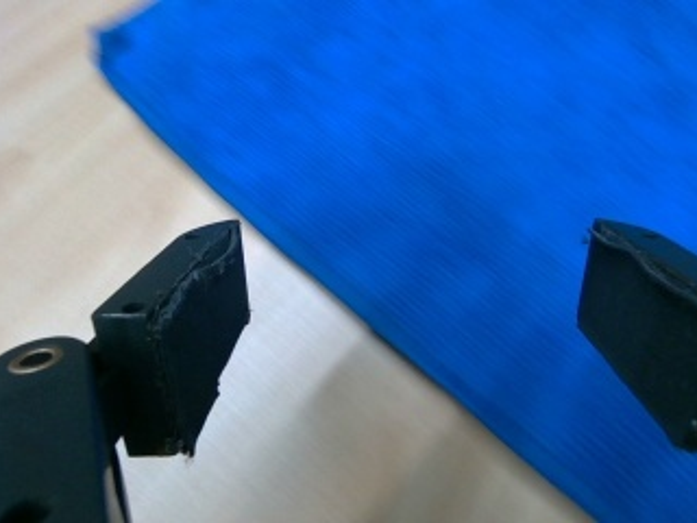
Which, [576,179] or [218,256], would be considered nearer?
[218,256]

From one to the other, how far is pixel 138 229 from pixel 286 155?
53mm

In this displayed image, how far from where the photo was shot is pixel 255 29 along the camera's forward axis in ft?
0.607

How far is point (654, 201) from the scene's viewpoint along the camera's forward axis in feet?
0.430

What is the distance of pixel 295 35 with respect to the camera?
0.591 feet

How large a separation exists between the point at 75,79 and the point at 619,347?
207mm

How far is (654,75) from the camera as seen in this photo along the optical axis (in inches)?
5.83

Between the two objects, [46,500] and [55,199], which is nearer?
[46,500]

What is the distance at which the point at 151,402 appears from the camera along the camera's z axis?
0.073 meters

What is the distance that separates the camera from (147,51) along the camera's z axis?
0.189 m

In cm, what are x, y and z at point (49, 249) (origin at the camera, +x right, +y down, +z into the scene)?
(-9.6, -0.4, 15.8)

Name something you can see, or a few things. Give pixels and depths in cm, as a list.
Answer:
- blue cloth (532, 164): 14.2 cm

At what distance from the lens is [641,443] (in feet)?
0.352

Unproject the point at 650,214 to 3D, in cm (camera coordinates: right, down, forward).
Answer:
(8.7, -1.4, 13.0)

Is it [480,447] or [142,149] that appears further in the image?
[142,149]

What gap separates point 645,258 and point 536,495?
63mm

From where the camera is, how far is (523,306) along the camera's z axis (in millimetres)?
125

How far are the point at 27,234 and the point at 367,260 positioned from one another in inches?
4.46
